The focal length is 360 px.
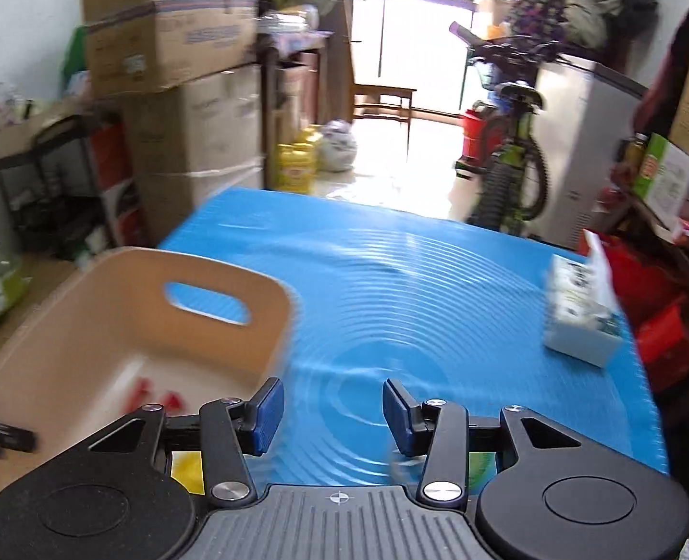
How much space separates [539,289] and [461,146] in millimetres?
2197

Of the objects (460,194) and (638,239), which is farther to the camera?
(460,194)

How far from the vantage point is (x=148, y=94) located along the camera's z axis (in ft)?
2.464

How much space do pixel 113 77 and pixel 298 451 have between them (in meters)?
0.923

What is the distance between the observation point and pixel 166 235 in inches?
41.89

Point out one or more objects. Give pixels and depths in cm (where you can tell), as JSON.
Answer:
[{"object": "blue mat", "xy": [437, 293], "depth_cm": 42.6}, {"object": "bicycle", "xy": [509, 159]}, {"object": "tissue pack", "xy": [581, 317], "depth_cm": 33.2}, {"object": "bin", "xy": [101, 332], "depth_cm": 27.5}]

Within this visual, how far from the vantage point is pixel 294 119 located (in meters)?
1.531

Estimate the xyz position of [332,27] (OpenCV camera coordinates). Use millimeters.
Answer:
(-58, -1350, 1570)

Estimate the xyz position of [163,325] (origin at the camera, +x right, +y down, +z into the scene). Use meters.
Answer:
(-0.174, 0.041, 0.313)

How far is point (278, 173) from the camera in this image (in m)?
1.438

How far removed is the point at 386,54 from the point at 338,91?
1.164 m

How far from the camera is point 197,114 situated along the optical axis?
824 mm

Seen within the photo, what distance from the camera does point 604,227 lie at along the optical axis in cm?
100.5

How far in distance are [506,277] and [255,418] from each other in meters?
0.448

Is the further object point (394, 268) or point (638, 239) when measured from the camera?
point (638, 239)

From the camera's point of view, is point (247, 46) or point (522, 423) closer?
point (522, 423)

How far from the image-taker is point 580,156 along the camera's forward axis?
112.3 centimetres

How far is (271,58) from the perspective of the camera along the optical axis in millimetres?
1030
